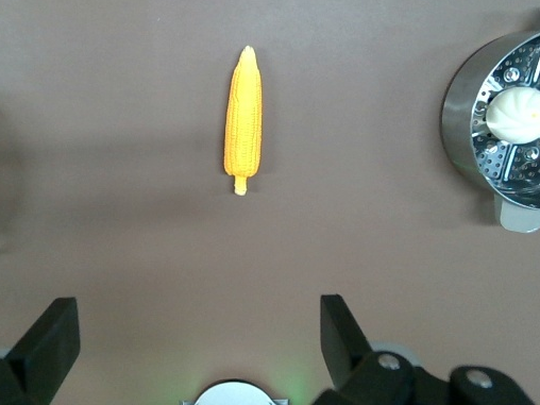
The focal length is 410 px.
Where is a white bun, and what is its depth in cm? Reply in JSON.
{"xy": [520, 113], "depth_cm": 54.1}
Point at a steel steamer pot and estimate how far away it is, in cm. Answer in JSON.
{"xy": [465, 122], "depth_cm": 52.7}
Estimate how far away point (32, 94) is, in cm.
59.2
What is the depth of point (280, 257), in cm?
63.5
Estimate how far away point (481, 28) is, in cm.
55.3
